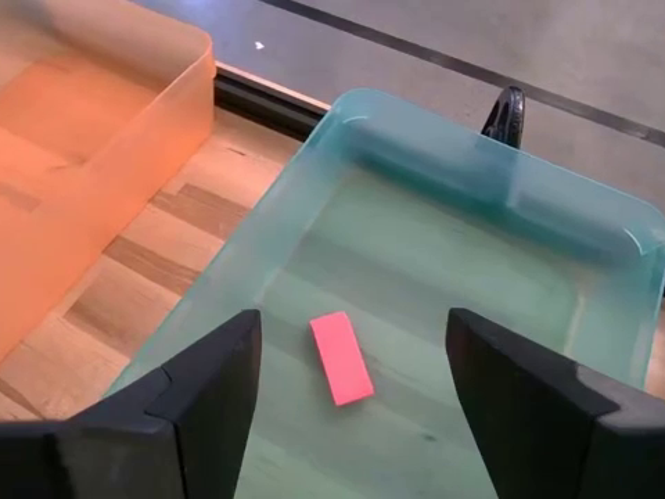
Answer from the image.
1. Is the distance from the camera to the point at (392, 47) smaller than the distance from the camera to the point at (478, 193)?
No
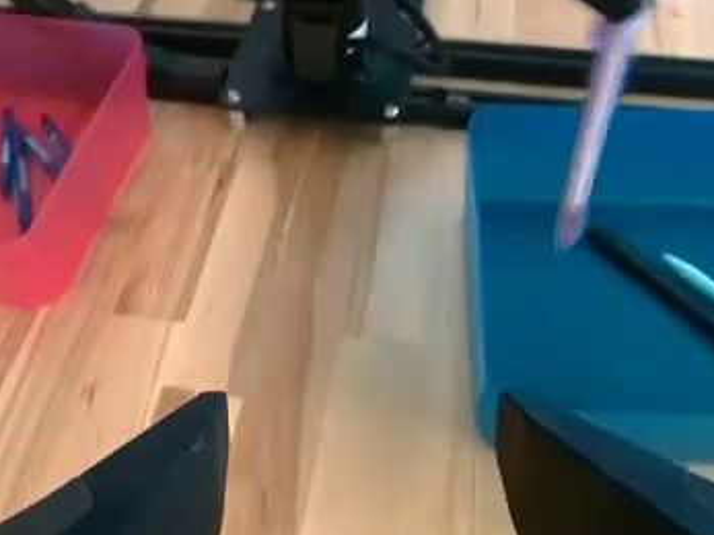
2. Is the distance from the camera to the point at (581, 23) smaller than the distance from the camera to the point at (468, 410)?
No
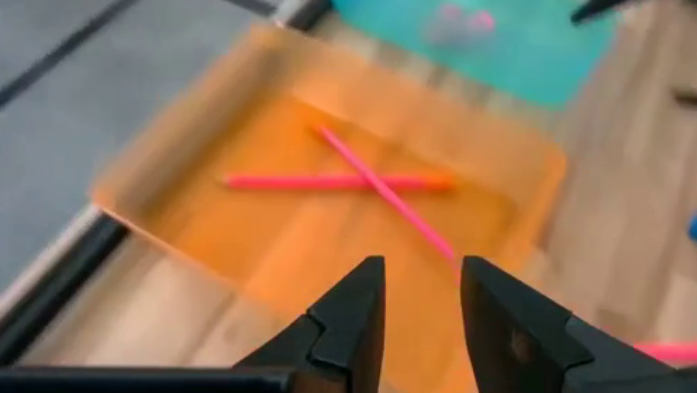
3. Is the distance from the camera to the point at (102, 44) smaller than the distance from the camera to the point at (324, 24)?
No
